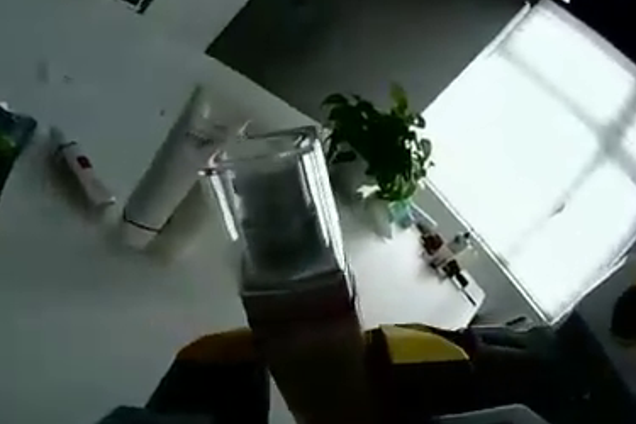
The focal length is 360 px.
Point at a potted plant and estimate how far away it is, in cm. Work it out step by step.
Location: (377, 148)
Opposite edges: (372, 103), (390, 221)
Size in pixels = √((390 - 372)² + (221 - 103)²) = 119 px
Real size ≈ 37.1 cm
Distance = focal length · real size / size in pixels = 360 · 37.1 / 119 = 112.2 cm
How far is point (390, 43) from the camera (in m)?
2.833
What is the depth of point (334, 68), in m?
3.025
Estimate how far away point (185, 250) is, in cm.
38.1
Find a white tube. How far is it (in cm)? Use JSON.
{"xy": [204, 128], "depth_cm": 28.6}
